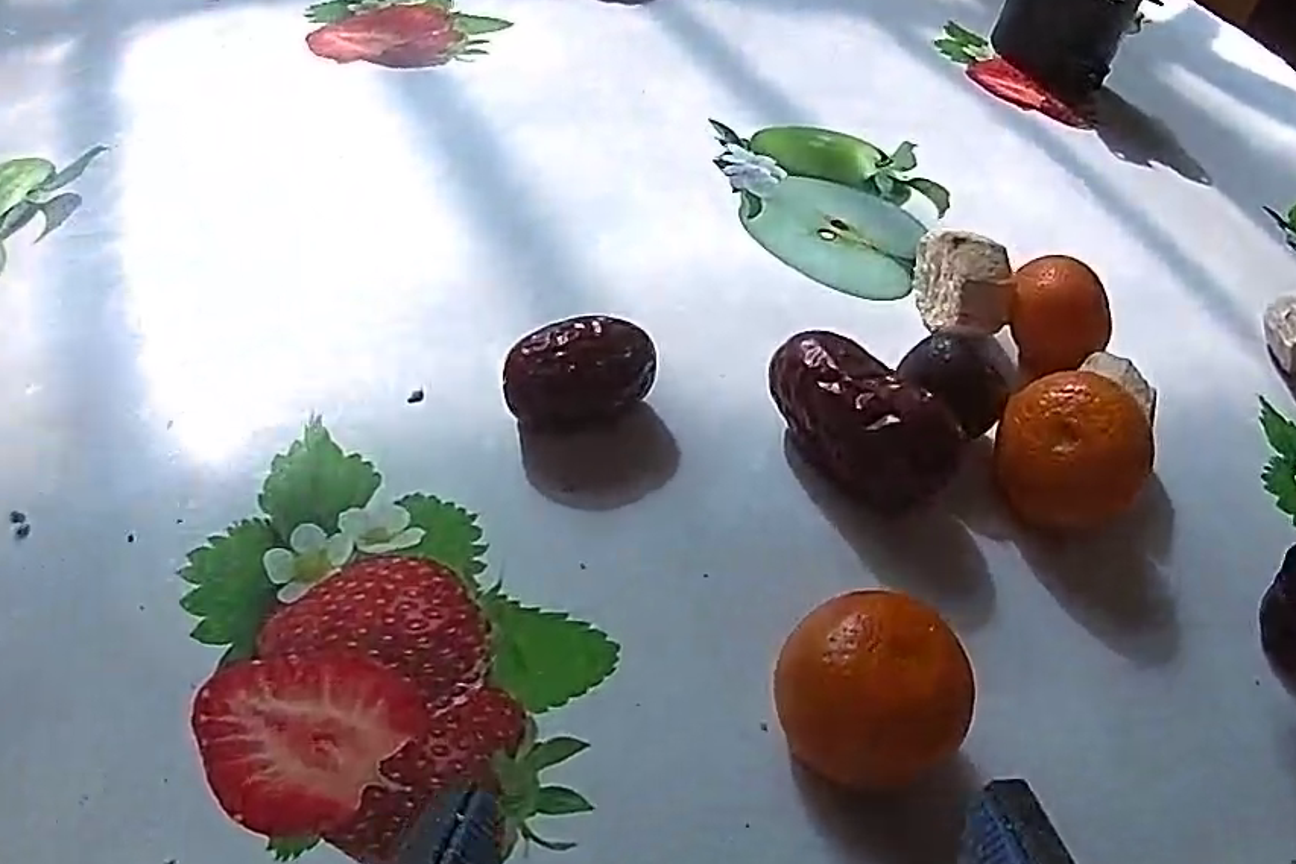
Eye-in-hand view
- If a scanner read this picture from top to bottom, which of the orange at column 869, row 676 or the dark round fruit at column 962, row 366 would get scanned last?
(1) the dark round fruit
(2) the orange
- 2
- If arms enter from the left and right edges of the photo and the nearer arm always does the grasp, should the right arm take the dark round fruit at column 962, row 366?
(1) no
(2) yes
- 2
